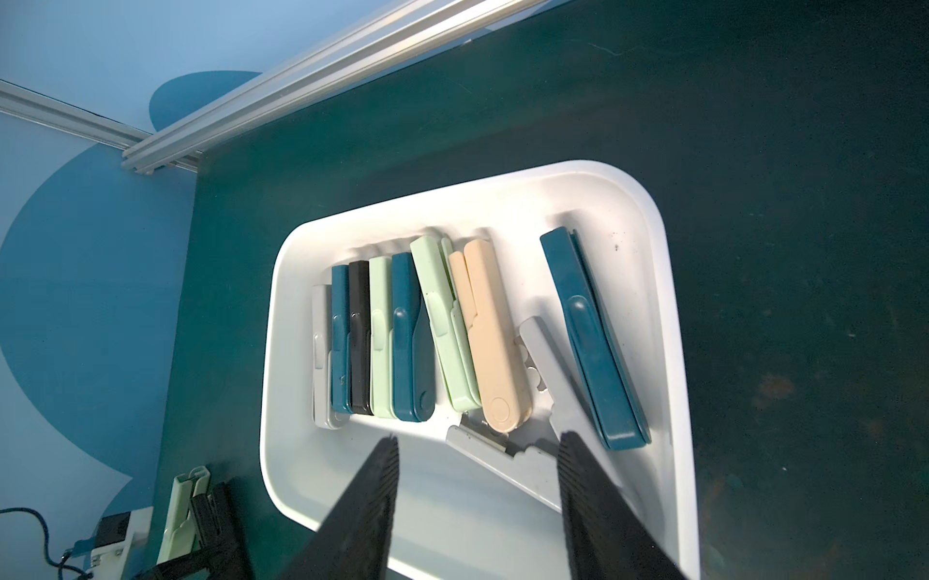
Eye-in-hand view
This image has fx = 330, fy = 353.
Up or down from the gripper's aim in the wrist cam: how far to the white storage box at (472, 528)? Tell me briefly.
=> 0.178 metres down in the tool frame.
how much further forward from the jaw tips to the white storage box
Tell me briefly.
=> The white storage box: 0.080 metres.
